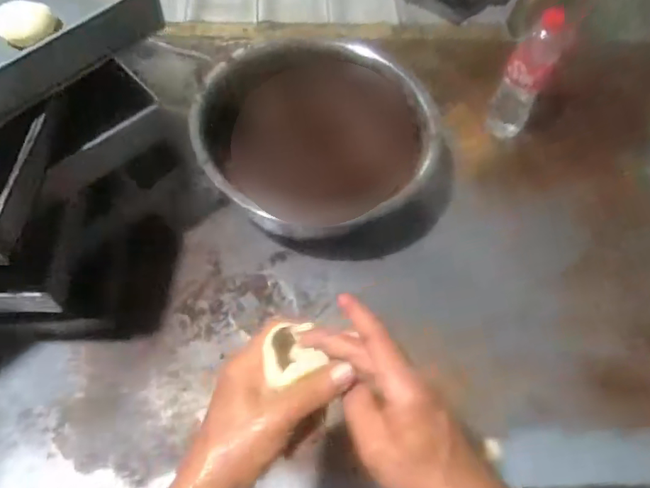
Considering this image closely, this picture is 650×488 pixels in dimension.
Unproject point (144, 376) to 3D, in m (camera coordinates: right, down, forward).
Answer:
(-0.238, 0.175, 0.677)

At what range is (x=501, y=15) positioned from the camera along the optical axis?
227.4 centimetres

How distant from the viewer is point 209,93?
2.549ft

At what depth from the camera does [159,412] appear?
0.660 metres

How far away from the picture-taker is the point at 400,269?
838 mm

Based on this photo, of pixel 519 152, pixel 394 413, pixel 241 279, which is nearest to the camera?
pixel 394 413

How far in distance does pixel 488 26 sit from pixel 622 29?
67.7 centimetres

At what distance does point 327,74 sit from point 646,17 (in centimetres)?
141.9

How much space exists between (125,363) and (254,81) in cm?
45.1

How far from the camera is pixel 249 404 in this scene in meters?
0.366

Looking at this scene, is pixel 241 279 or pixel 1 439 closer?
pixel 1 439

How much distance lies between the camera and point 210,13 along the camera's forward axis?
7.420 ft

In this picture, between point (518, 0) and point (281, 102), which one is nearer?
point (281, 102)

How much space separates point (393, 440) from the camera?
1.131 ft

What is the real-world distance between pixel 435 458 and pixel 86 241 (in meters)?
0.494

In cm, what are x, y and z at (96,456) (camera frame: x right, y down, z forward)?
(-28.0, 25.9, 62.7)

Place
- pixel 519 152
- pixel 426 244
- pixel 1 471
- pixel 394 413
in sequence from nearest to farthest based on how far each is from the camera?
pixel 394 413 → pixel 1 471 → pixel 426 244 → pixel 519 152

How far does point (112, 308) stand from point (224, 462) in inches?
15.30

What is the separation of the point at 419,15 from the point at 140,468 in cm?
224.1

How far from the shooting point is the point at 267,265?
2.523 ft

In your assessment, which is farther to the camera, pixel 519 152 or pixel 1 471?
pixel 519 152

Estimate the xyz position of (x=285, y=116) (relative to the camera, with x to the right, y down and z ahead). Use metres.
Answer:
(-0.063, -0.201, 0.820)

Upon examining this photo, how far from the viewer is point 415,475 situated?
0.338 m
